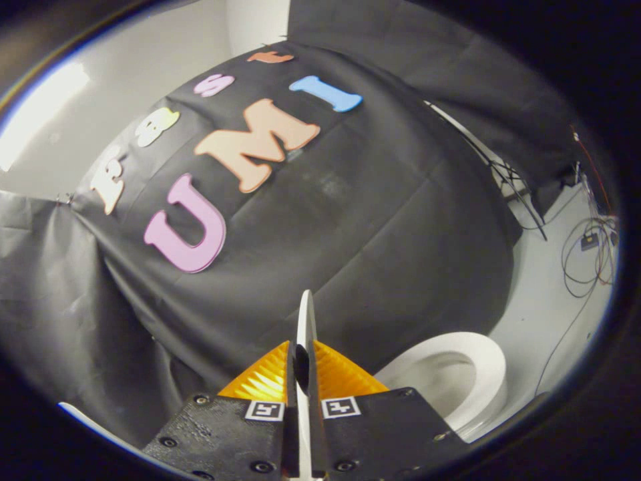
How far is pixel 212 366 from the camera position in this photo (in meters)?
0.47

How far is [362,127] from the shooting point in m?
0.57

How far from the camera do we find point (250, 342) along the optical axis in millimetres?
534

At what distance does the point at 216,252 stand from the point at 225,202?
6.79 inches

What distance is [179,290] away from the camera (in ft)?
1.83

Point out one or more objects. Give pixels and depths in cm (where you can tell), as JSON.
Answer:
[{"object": "white toilet seat", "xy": [489, 374]}, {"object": "pale floor", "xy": [546, 314]}, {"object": "white toilet lid", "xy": [306, 314]}, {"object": "black cloth wall", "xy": [339, 234], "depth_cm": 54.9}, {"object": "white bowl", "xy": [439, 384], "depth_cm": 31.3}]

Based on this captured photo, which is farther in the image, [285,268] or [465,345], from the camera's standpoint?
[285,268]

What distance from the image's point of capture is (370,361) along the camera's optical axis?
49.5 cm

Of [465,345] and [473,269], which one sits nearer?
[465,345]

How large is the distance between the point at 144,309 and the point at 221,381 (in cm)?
36.8

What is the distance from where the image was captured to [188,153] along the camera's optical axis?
0.59m

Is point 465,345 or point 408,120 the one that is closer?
point 465,345

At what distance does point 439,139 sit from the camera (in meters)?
0.55

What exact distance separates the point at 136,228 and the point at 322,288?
28.79 inches

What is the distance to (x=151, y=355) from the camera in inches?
15.01

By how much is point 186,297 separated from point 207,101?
2.899ft

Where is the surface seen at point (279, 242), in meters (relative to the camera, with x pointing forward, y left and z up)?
(0.558, 0.107, -0.005)

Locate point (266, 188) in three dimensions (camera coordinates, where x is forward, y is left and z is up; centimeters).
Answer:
(57.2, 15.0, 16.7)
